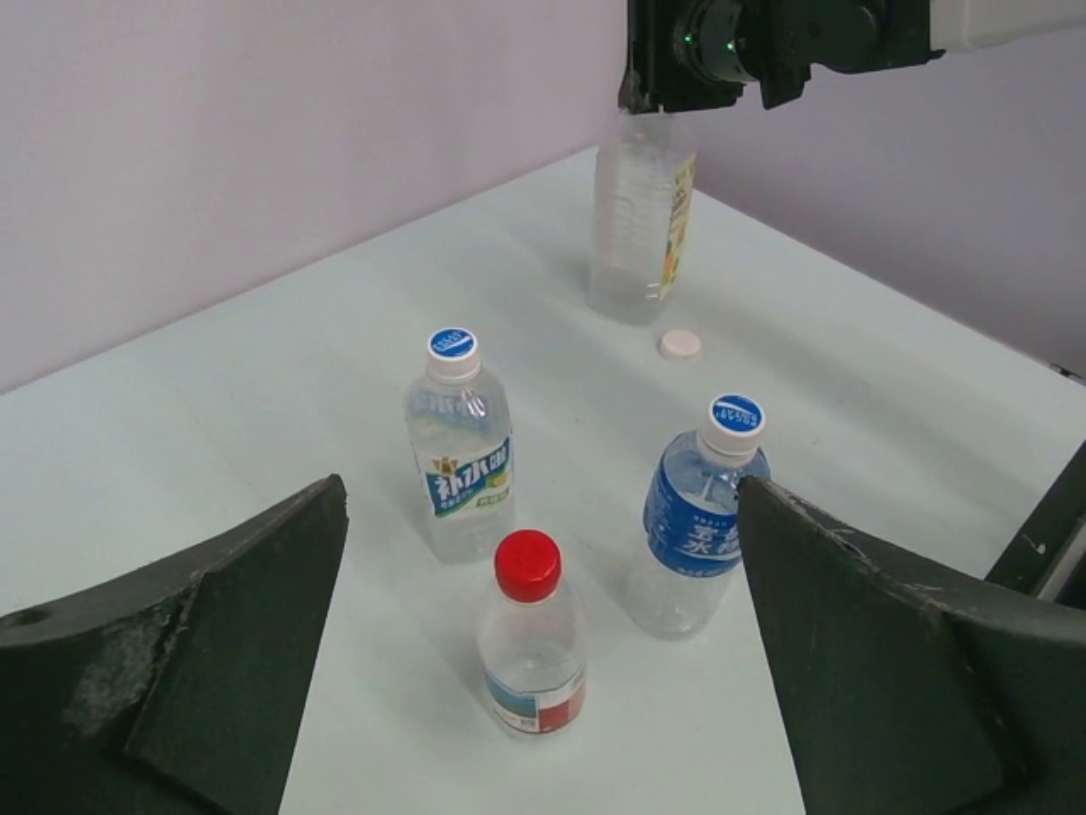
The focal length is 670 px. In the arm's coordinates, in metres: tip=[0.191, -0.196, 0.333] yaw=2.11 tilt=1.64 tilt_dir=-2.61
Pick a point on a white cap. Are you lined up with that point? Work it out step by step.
White cap: at (453, 360)
Where the gripper would land if lowered straight down: below the image
Gap right in the image ~ -0.048 m
Gap up in the image ~ 0.188 m
Image right, in the arm's axes = (cos(yaw), sin(yaw)) = (cos(2.11), sin(2.11)) = (-0.513, 0.858)
Image up, in the arm's axes = (-sin(yaw), cos(yaw)) = (-0.858, -0.513)
Move = gap right * image right + gap up * image up = -0.048 * (-0.513, 0.858) + 0.188 * (-0.858, -0.513) = (-0.137, -0.138) m
Goal = tip + move = (0.191, -0.196) + (-0.137, -0.138) = (0.054, -0.334) m
Length of the move = sqrt((-0.137)**2 + (-0.138)**2) = 0.194 m
Lined up (within 0.02 m)? 0.194 >= 0.02, so no
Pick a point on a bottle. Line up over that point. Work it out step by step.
Bottle: at (681, 573)
Where the gripper would land if lowered straight down: below the image
Gap right in the image ~ 0.086 m
Gap up in the image ~ 0.112 m
Image right, in the arm's axes = (cos(yaw), sin(yaw)) = (cos(2.11), sin(2.11)) = (-0.513, 0.858)
Image up, in the arm's axes = (-sin(yaw), cos(yaw)) = (-0.858, -0.513)
Move = gap right * image right + gap up * image up = 0.086 * (-0.513, 0.858) + 0.112 * (-0.858, -0.513) = (-0.140, 0.016) m
Goal = tip + move = (0.191, -0.196) + (-0.140, 0.016) = (0.051, -0.180) m
Length of the move = sqrt((-0.140)**2 + 0.016**2) = 0.141 m
Already lined up (within 0.02 m)? 0.141 >= 0.02, so no
